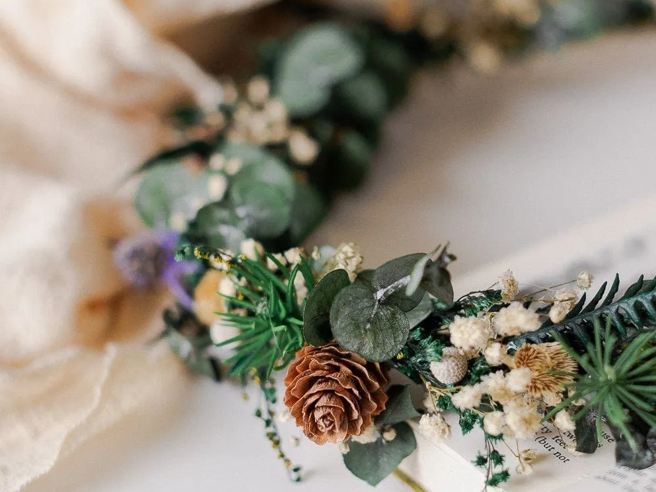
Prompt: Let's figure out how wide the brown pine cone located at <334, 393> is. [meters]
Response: 0.022 meters

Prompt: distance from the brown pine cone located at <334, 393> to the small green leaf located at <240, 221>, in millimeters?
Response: 70 millimeters

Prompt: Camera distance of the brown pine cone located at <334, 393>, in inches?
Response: 13.1 inches

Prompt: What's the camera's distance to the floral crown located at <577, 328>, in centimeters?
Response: 33.7 centimeters

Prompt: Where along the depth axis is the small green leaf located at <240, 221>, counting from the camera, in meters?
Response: 0.385 meters

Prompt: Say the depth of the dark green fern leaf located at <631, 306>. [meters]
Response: 0.336 meters

